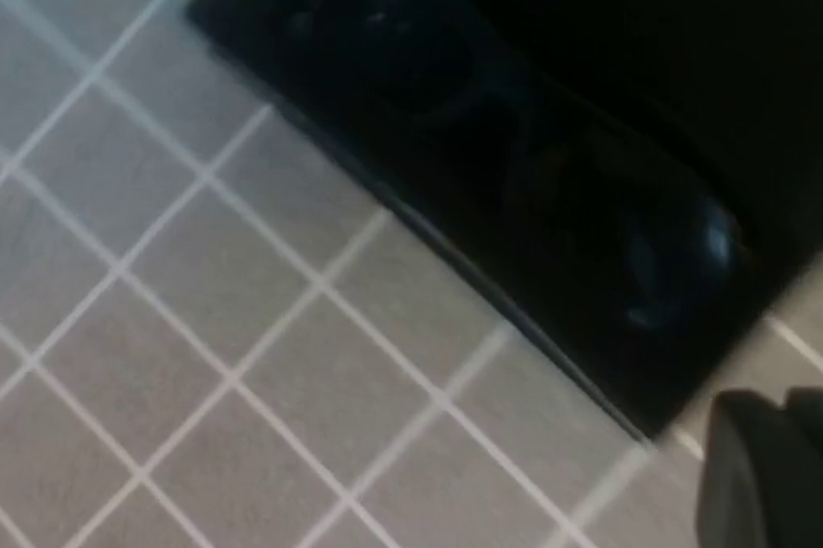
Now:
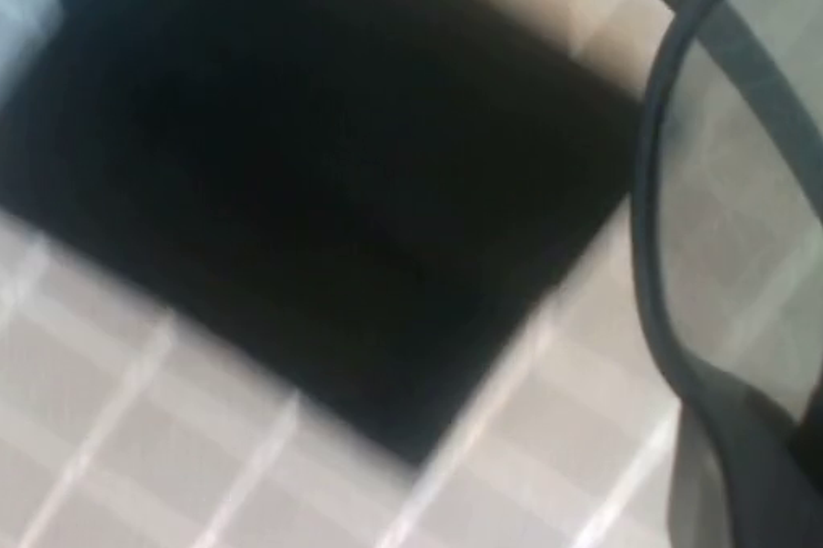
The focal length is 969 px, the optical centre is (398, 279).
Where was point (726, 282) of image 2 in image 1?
out of view
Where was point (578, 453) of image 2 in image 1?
hidden
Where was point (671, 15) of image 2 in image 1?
out of view
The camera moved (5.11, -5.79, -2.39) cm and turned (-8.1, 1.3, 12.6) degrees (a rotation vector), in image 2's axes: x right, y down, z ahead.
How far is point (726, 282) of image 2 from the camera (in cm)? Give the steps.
Match in image 1: out of view, so can't triangulate
Depth ≈ 27.6 cm
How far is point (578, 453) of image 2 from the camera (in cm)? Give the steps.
Match in image 1: hidden, so can't triangulate
Depth ≈ 28.8 cm
